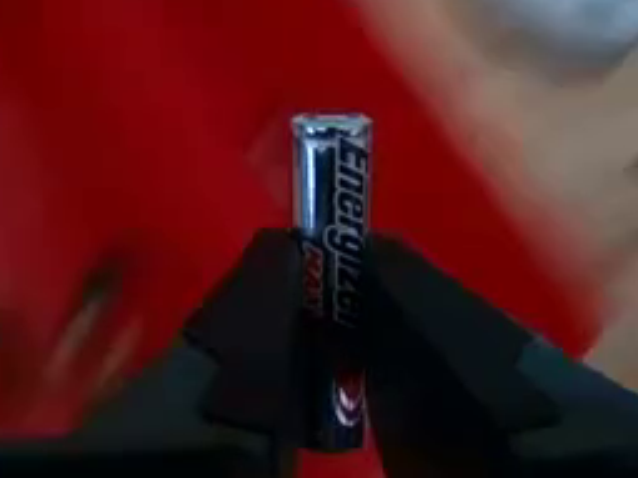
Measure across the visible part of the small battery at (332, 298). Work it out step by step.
True size ≈ 4.1 cm
Endpoints: (332, 116), (332, 451)
Apparent size = 451 - 116 = 335 px
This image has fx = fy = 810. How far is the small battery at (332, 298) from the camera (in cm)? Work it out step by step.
Distance from the camera = focal length * true size / apparent size = 810 * 4.1 / 335 = 9.9 cm
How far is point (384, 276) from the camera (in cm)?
8.9
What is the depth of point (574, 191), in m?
0.432
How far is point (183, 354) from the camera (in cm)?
7.0
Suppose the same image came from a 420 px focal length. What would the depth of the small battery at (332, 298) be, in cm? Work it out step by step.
Distance from the camera = focal length * true size / apparent size = 420 * 4.1 / 335 = 5.1 cm
